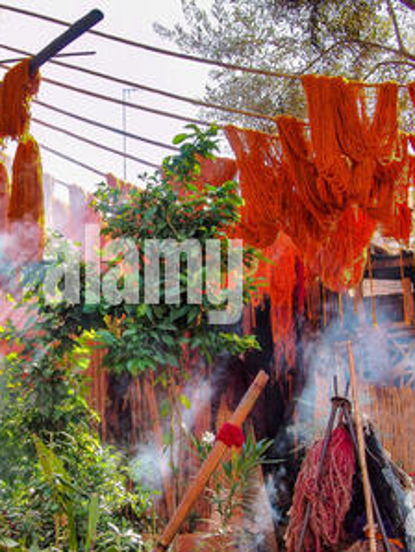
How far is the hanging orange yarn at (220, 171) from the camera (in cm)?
460.2
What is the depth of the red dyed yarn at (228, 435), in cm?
323.4
